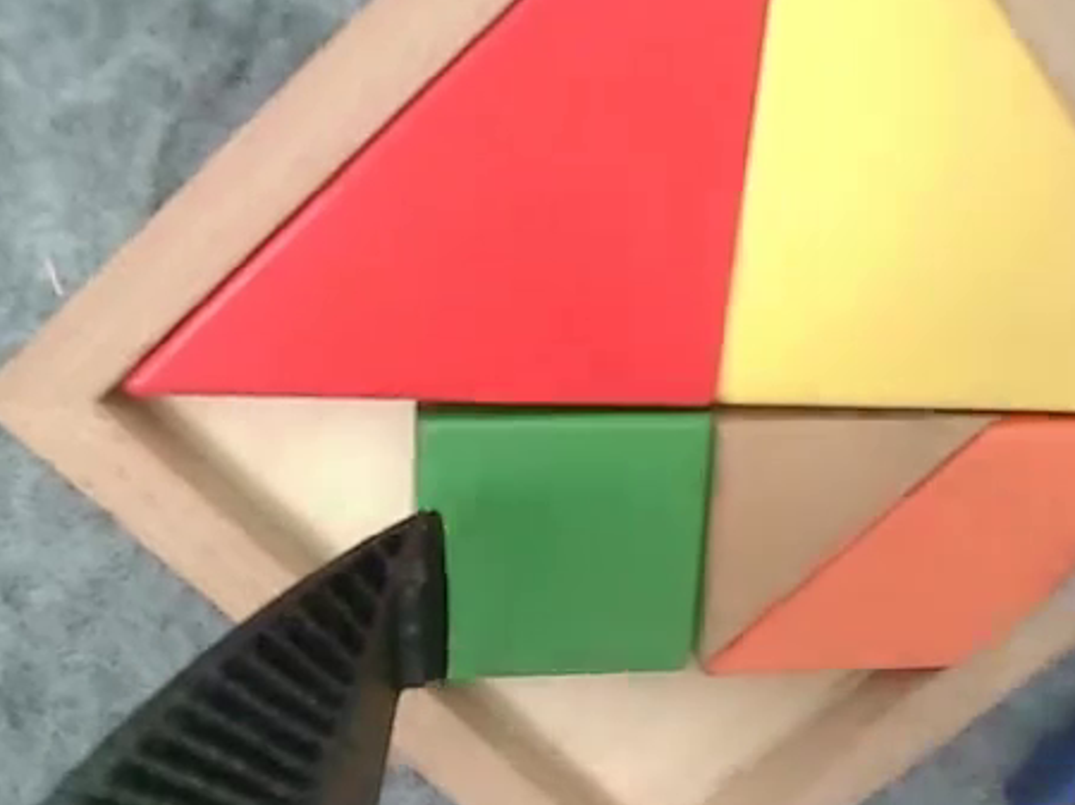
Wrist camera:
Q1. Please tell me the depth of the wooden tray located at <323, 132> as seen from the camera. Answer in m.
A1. 0.119

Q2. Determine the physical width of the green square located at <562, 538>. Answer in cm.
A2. 3.3

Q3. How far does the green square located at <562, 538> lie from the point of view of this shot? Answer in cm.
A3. 13.6

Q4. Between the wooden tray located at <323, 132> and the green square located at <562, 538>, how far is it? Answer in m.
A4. 0.057

